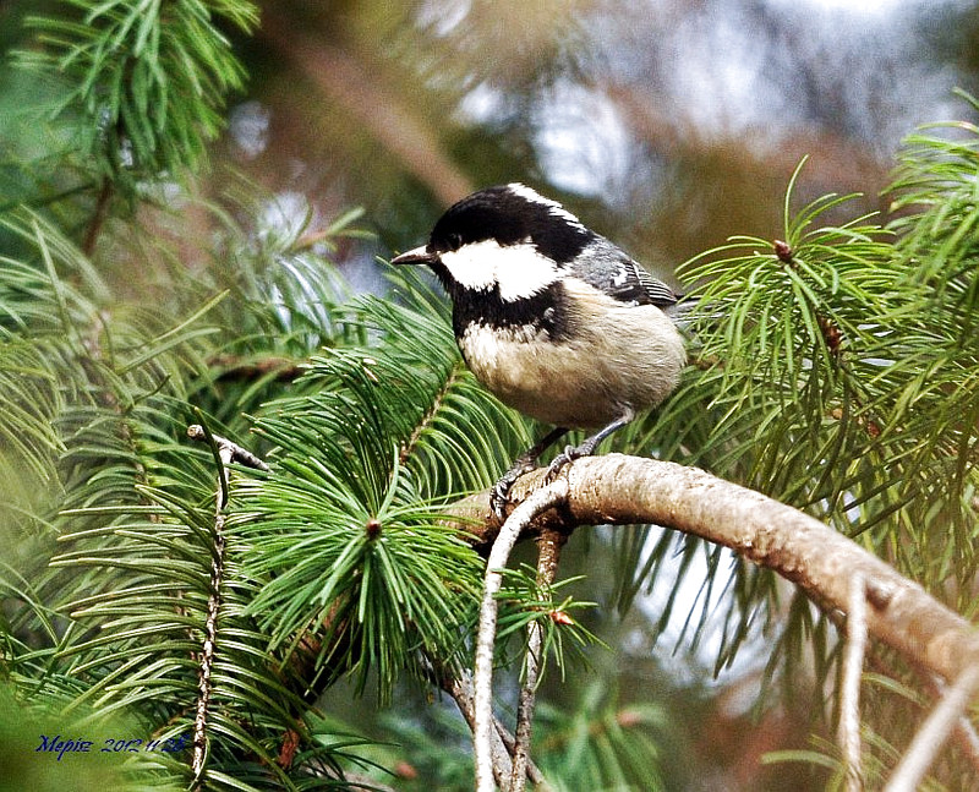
Next, the distance between pixel column 923, row 99 and the coal tit at column 551, row 318.
A) 8.4 centimetres
B) 4.7 centimetres
C) 14.9 centimetres
C
quick q: the coal tit under 10 centimetres from the cam?
A) No
B) Yes
A
How far does the camera sit from pixel column 923, row 99?
A) 25.3 centimetres
B) 10.3 centimetres
C) 39.5 centimetres
D) 16.2 centimetres
C
Could you estimate how far pixel column 471, row 121 is from the camera?
A) 37.7 centimetres
B) 82.1 centimetres
A
